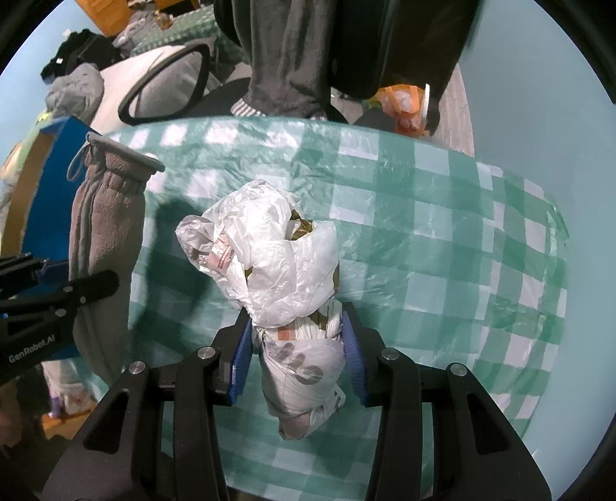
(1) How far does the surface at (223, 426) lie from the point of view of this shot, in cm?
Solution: 16.9
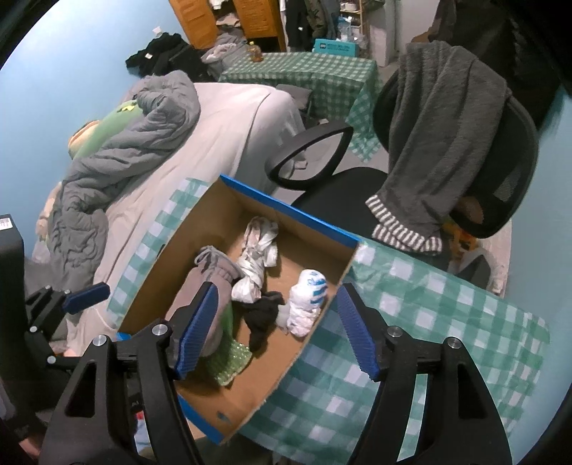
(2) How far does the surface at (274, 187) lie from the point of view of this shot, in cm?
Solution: 118.0
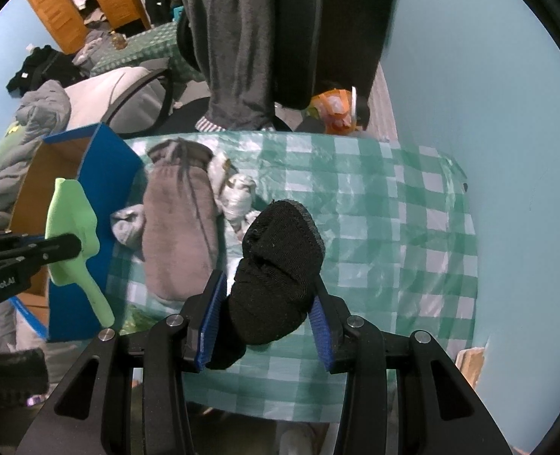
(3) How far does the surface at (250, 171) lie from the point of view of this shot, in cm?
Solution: 31.1
